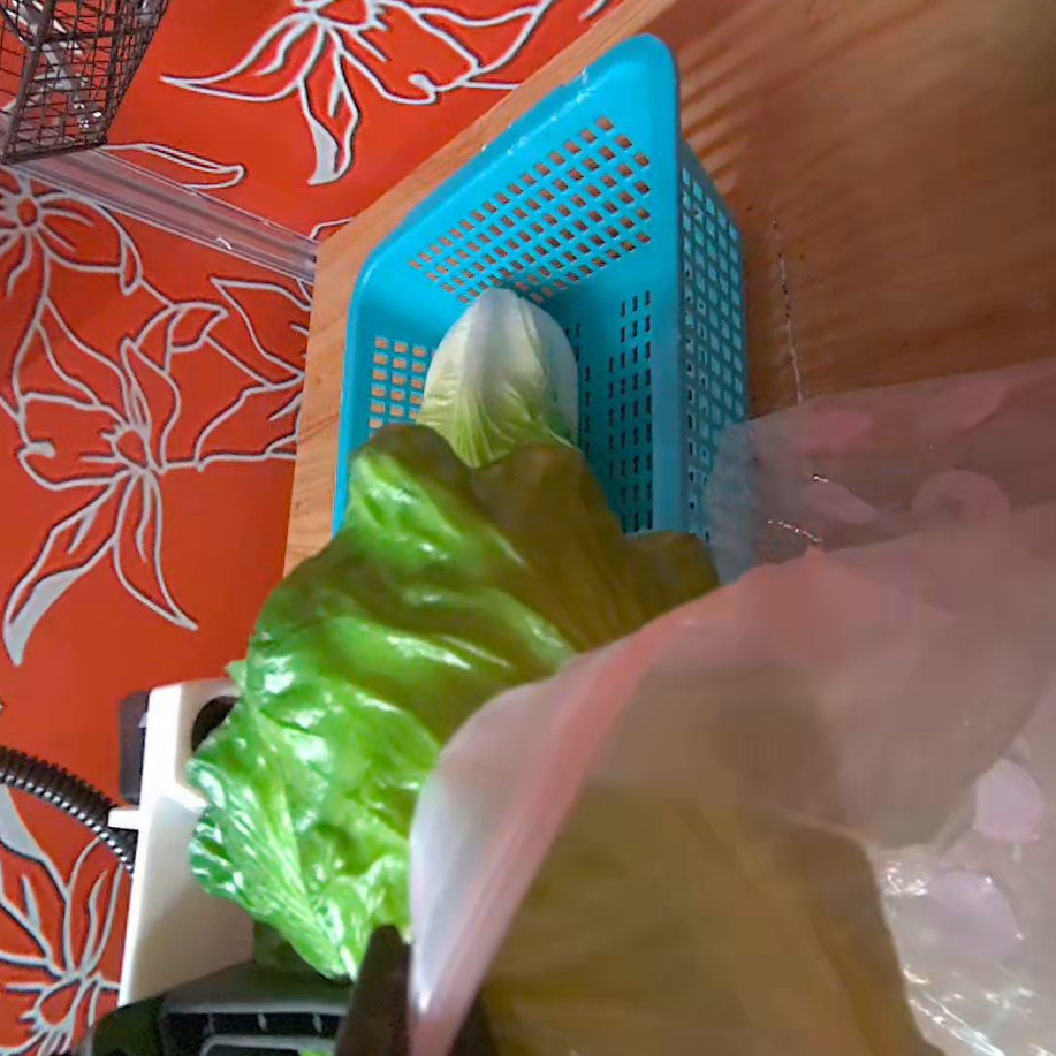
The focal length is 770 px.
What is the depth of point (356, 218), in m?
0.793
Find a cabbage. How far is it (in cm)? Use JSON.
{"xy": [504, 363], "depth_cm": 43.8}
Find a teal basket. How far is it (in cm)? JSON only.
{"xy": [590, 219], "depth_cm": 42.6}
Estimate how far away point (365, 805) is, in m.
0.118
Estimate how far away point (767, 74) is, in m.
0.403
